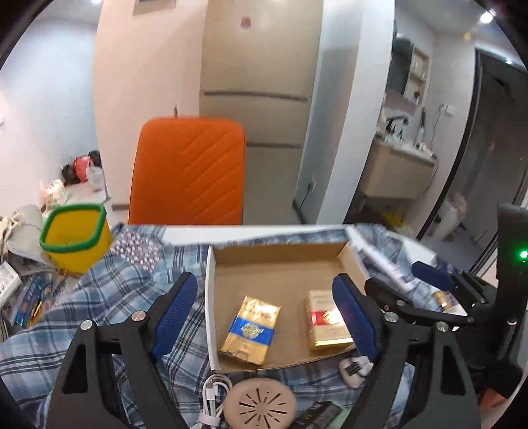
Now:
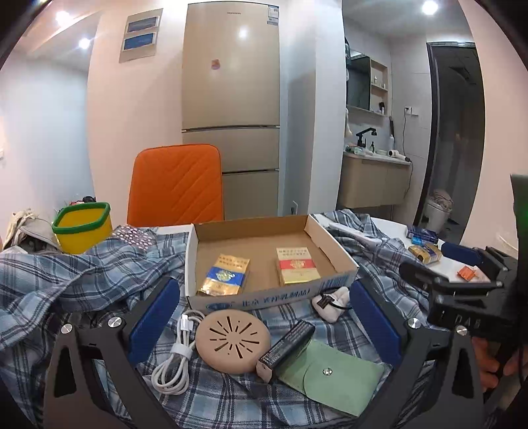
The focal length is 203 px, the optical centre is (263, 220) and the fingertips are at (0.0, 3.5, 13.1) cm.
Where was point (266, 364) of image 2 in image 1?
out of view
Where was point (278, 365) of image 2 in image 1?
out of view
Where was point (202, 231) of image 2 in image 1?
[222, 254]
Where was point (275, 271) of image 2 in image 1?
[305, 322]
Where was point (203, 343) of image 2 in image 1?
[233, 417]
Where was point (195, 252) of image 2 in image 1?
[213, 284]
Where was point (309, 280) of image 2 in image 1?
[341, 342]
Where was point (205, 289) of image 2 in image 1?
[230, 351]
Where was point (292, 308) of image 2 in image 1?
[318, 367]
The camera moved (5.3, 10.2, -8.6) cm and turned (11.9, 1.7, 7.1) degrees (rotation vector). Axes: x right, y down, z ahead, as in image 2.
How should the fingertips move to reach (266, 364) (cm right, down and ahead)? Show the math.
In image 1: out of view, so can't triangulate
Depth by eye ≈ 13.7 cm
Right of the camera ≈ 0.3 cm
Down from the camera ≈ 11.9 cm
Offset = (right, down, depth) − fingertips = (0.3, 11.9, 13.7) − (0.0, 3.5, 13.1) = (0.3, 8.4, 0.6) cm
Is that point where the fingertips would close? no
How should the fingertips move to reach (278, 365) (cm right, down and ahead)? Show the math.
In image 1: out of view, so can't triangulate
Depth by eye ≈ 13.7 cm
Right of the camera ≈ 1.3 cm
Down from the camera ≈ 12.1 cm
Offset = (right, down, depth) − fingertips = (1.3, 12.1, 13.7) − (0.0, 3.5, 13.1) = (1.3, 8.6, 0.6) cm
Is that point where the fingertips would close? no
